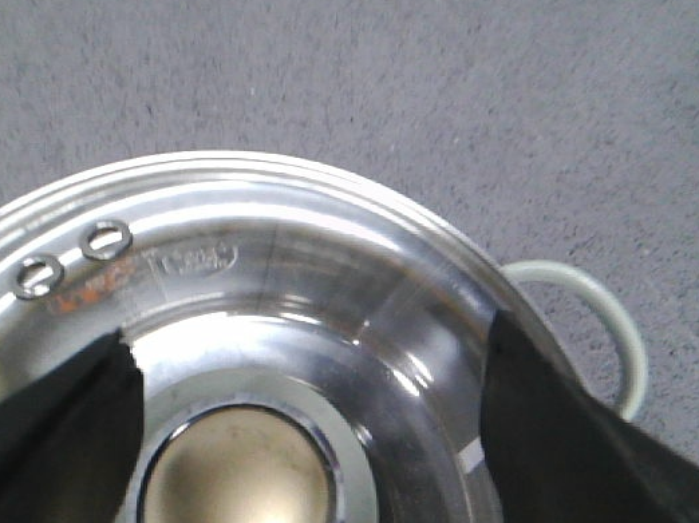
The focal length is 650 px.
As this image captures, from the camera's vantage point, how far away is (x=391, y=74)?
1.474ft

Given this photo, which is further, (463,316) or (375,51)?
(375,51)

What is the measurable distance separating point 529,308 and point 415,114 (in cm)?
23.3

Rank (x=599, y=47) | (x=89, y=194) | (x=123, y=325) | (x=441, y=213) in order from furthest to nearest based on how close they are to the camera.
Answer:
(x=599, y=47) → (x=441, y=213) → (x=123, y=325) → (x=89, y=194)

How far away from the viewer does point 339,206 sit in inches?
9.33

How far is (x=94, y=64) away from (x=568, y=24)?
340 millimetres

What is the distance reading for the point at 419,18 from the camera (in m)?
0.476

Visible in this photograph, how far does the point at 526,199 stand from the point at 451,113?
7.8 cm

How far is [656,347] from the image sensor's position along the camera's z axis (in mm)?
384

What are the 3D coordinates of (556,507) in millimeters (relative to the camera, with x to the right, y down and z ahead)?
(27, 33, 90)

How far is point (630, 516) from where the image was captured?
76mm

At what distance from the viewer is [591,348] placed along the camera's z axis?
0.379 metres

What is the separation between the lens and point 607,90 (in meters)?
0.468

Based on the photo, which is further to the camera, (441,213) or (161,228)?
(441,213)

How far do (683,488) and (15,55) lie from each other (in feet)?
1.474

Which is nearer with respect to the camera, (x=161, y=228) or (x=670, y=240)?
(x=161, y=228)

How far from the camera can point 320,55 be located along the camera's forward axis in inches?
17.63

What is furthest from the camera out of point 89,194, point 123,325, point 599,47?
point 599,47

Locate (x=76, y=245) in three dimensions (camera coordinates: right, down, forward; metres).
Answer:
(-0.091, -0.005, 0.217)

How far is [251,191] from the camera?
9.14 inches

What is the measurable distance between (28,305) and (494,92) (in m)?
0.342

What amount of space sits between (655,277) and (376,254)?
0.238 metres

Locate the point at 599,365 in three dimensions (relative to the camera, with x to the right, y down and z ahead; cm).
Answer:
(13.9, 5.8, 37.5)
